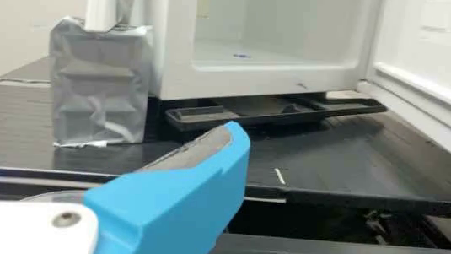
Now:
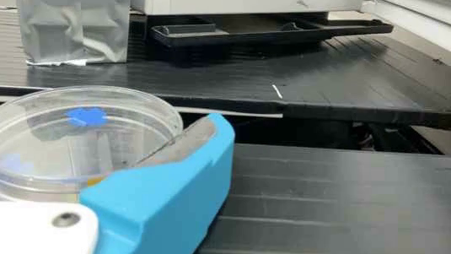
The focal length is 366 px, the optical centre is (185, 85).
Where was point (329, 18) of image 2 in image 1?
[327, 97]
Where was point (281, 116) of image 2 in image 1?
[285, 201]
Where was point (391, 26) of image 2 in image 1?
[385, 108]
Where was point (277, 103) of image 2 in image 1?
[280, 189]
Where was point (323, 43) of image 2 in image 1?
[323, 121]
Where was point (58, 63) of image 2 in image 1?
[82, 145]
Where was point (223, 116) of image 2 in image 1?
hidden
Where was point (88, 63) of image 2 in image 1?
[108, 144]
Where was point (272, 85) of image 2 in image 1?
[275, 169]
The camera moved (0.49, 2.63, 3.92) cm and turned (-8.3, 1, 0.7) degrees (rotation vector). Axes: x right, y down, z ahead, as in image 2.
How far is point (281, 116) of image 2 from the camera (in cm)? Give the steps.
In image 1: (285, 201)
Lens distortion: small
Without the rotation = (285, 201) rotated by (8.3, -1, -0.7) degrees = (276, 143)
Parallax in y = 143 − 116 = 27 px
Pixels from centre = 143 − 85 = 58 px
Depth = (focal length × move down − pixels from centre × move ahead) / parallax = (366 × 2.63 − 58 × 3.92) / 27 = (962.58 − 227.36) / 27 = 735.22 / 27 = 27.2 cm
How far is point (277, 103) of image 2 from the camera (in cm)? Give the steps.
In image 1: (280, 189)
Lens distortion: small
Without the rotation = (280, 189) rotated by (8.3, -1, -0.7) degrees = (271, 132)
Parallax in y = 132 − 103 = 29 px
Pixels from centre = 132 − 85 = 47 px
Depth = (focal length × move down − pixels from centre × move ahead) / parallax = (366 × 2.63 − 47 × 3.92) / 29 = (962.58 − 184.24) / 29 = 778.34 / 29 = 26.8 cm
